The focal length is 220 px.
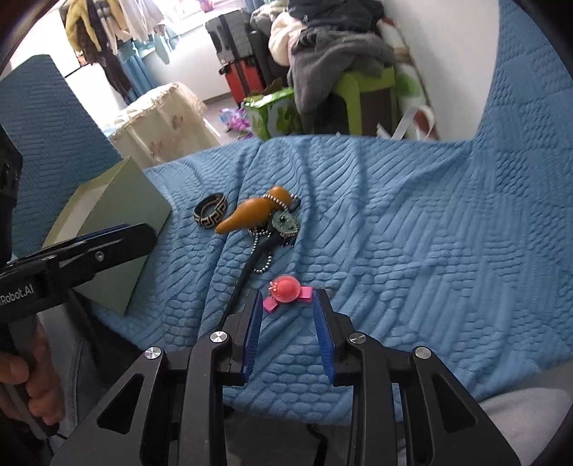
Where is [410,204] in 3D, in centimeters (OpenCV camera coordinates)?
(14.0, -3.8, 21.3)

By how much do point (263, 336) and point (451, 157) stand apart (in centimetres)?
33.2

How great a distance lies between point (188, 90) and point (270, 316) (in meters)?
0.867

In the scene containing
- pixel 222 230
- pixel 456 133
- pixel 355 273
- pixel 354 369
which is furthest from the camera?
pixel 456 133

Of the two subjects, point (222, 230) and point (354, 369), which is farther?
point (222, 230)

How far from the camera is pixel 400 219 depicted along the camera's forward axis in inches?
8.12

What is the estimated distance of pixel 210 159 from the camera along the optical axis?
1.165 feet

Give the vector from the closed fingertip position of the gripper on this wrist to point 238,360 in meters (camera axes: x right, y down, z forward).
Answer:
(-0.017, 0.006, -0.061)

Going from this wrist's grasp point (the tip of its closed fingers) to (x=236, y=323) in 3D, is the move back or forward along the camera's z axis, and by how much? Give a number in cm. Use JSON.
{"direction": "back", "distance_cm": 4.1}

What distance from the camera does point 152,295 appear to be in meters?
0.220

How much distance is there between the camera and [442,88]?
1.207 ft

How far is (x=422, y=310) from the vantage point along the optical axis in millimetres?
153

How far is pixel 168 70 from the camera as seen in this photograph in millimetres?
1534

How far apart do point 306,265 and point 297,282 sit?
0.081 ft

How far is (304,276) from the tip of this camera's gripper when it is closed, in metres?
0.066

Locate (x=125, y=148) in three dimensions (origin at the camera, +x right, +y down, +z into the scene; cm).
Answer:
(-42.2, -24.0, 43.3)

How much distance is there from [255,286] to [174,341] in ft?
0.333

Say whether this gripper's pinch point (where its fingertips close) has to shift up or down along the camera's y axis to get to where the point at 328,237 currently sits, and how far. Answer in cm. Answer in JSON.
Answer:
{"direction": "up", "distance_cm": 3.8}

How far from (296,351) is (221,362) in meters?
0.106

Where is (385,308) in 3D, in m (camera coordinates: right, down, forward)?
(0.084, 0.057, 0.162)

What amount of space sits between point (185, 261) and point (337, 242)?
167 millimetres

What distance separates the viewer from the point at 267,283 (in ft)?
0.642

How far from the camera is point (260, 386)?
5.75 inches

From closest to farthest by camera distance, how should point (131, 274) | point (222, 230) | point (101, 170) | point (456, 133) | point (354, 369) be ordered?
point (354, 369)
point (222, 230)
point (131, 274)
point (101, 170)
point (456, 133)

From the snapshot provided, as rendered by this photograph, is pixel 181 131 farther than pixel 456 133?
Yes

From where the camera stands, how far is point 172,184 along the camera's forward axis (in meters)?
0.350
